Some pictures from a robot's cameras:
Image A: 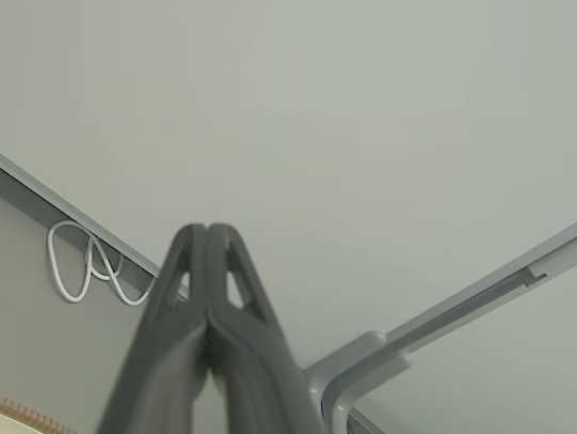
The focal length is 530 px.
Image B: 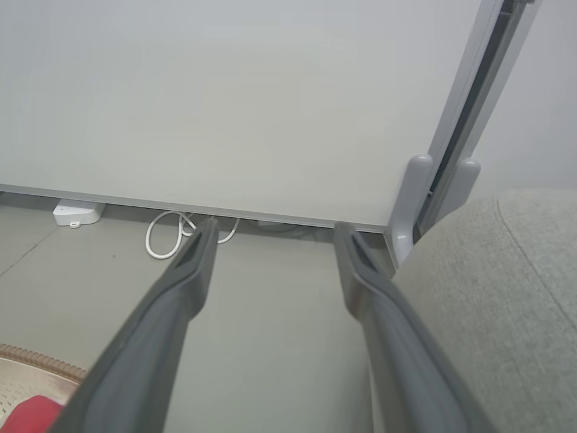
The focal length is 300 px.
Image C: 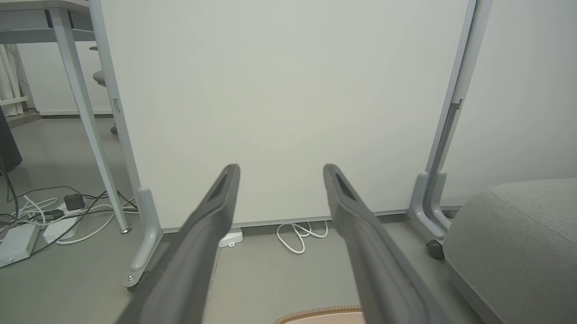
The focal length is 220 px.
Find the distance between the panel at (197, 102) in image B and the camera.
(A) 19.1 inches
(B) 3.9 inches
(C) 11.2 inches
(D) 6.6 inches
(A) 19.1 inches

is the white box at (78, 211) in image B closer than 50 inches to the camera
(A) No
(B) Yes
(B) Yes

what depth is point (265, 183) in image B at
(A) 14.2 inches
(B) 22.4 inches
(B) 22.4 inches

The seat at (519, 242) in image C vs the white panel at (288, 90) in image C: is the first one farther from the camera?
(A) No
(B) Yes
(A) No

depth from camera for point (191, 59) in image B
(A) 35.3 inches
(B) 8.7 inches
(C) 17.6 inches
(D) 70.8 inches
(C) 17.6 inches

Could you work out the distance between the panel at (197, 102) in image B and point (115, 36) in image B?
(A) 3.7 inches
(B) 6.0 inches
(B) 6.0 inches

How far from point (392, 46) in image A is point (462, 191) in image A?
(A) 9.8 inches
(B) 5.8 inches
(A) 9.8 inches

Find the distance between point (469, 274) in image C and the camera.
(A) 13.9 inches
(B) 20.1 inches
(B) 20.1 inches

